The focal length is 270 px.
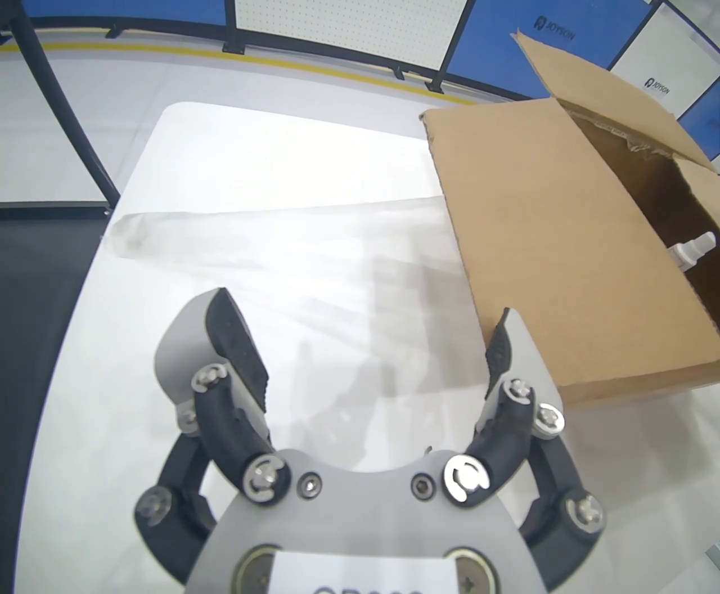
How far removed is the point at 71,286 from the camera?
419mm

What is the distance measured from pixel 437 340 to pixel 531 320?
0.445 feet

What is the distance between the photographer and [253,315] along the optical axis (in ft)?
0.760

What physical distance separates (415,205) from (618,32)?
317.3 centimetres

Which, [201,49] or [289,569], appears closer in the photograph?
[289,569]

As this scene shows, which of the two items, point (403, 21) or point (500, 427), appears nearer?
point (500, 427)

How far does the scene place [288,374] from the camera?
0.216m

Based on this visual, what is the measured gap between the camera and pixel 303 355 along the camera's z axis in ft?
0.740

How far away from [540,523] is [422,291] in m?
0.231

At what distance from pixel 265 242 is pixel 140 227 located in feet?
0.377

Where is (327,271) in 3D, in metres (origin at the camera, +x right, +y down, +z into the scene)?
(-0.039, -0.026, 0.270)

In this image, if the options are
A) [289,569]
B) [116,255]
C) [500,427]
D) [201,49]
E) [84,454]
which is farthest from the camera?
[201,49]

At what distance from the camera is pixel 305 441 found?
197 millimetres

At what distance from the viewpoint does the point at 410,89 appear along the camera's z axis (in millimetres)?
2005

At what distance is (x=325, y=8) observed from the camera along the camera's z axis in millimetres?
1593

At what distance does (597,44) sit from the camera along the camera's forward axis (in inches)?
74.70

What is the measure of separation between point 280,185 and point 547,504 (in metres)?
0.341

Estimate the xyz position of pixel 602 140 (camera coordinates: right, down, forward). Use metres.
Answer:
(0.236, -0.157, 0.250)

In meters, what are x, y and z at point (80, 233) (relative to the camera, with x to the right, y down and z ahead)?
(-0.537, -0.119, 0.468)

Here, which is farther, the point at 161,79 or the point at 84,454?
the point at 161,79

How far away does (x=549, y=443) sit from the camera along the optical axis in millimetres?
77

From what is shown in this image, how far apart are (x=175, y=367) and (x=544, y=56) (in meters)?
0.405

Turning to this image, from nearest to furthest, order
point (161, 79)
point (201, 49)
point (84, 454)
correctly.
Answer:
1. point (84, 454)
2. point (161, 79)
3. point (201, 49)
